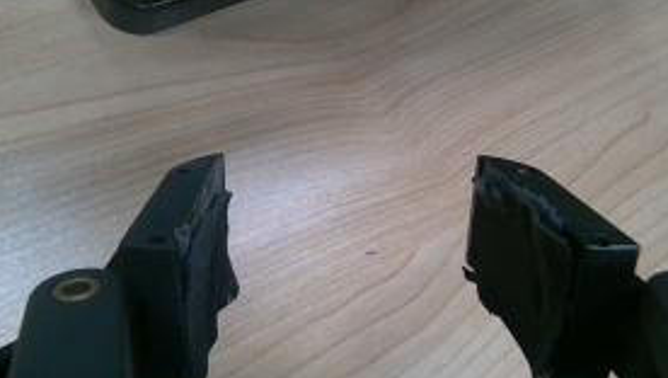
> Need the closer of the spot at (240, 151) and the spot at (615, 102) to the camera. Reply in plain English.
Between the spot at (240, 151) and the spot at (615, 102), the one that comes first in depth is the spot at (240, 151).
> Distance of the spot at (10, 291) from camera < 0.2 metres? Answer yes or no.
Yes
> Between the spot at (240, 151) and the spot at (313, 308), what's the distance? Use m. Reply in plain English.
A string stretched from the spot at (240, 151) to the spot at (313, 308) would measure 0.053 metres.
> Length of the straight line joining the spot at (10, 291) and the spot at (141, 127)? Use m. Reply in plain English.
The vector from the spot at (10, 291) to the spot at (141, 127) has a length of 0.057 metres.
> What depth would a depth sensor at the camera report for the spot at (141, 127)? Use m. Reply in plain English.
The distance from the camera to the spot at (141, 127) is 0.153 metres.
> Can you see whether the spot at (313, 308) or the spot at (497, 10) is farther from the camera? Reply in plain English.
Looking at the spot at (313, 308) and the spot at (497, 10), the one further back is the spot at (497, 10).
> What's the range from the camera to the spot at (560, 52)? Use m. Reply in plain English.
The camera sees the spot at (560, 52) at a depth of 0.247 metres.
